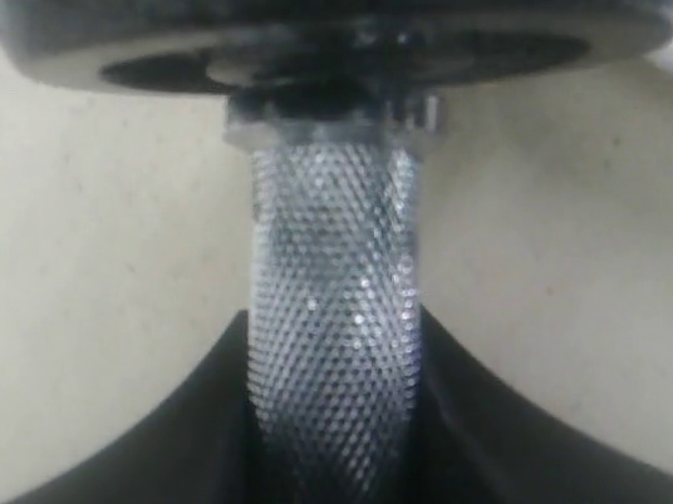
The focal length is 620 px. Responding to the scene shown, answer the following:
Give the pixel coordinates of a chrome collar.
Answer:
(333, 120)

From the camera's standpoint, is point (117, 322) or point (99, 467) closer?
point (99, 467)

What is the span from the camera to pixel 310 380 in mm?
87

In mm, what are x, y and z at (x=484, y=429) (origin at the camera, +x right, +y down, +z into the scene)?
(18, 21, 76)

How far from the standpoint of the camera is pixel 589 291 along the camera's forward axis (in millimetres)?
117

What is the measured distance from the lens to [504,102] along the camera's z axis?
0.124 m

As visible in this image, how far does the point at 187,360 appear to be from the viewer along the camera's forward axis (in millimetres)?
150

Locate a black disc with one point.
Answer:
[333, 20]

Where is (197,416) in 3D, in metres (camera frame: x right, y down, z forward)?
(-0.018, 0.021, 0.079)

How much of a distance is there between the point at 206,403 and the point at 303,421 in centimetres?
1.4

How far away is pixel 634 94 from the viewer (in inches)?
4.51

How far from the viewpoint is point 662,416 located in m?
0.113

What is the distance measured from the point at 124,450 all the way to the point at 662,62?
107 mm

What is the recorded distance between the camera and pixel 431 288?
12.9 cm

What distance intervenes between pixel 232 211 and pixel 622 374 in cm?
8.8

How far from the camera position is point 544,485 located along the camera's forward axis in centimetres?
6.3

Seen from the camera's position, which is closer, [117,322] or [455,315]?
[455,315]

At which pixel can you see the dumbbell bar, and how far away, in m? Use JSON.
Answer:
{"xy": [333, 296], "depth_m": 0.086}

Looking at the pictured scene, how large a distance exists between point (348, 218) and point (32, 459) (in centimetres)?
13.4

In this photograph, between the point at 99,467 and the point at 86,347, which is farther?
the point at 86,347
